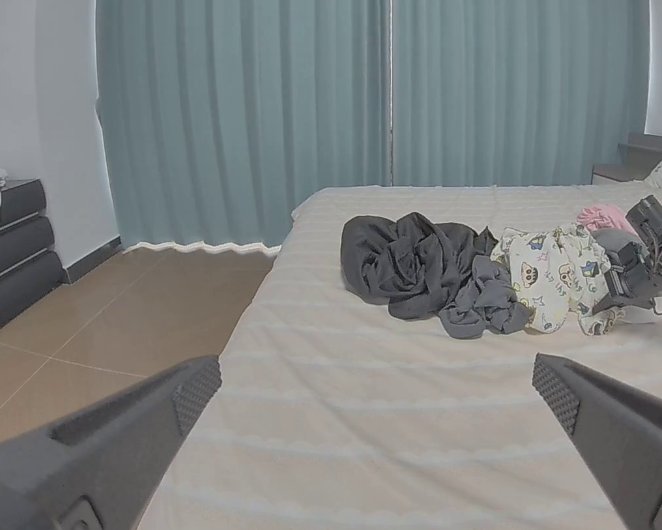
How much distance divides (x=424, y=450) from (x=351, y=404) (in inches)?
4.26

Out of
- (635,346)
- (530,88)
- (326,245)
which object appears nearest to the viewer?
(635,346)

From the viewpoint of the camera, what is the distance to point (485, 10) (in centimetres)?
128.3

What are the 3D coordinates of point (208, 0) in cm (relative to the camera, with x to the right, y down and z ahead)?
(-68.5, -131.5, 137.2)

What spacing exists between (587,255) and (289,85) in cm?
153.8

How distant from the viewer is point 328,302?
649 mm

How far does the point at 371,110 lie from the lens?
5.115ft

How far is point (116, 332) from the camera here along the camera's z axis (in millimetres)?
1264

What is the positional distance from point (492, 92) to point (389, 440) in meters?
1.731

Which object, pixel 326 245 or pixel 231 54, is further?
pixel 231 54

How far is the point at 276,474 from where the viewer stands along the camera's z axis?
337 mm

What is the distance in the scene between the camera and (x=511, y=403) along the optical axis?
1.261 ft

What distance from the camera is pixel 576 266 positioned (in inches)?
20.80

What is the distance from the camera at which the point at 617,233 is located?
539mm

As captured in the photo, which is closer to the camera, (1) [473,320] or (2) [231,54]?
(1) [473,320]

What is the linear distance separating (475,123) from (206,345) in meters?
1.619

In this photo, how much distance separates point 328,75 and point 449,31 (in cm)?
66.9

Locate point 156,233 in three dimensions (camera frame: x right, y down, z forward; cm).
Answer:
(-108.6, -15.9, 200.1)

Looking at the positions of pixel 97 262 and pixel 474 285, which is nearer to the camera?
pixel 474 285

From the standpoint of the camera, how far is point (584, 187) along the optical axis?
1309mm

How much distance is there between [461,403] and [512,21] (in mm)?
1845

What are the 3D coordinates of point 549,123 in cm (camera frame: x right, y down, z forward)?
(121.0, -74.6, 151.3)

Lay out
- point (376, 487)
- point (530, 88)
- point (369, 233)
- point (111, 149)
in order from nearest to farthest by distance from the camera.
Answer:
point (376, 487), point (369, 233), point (530, 88), point (111, 149)
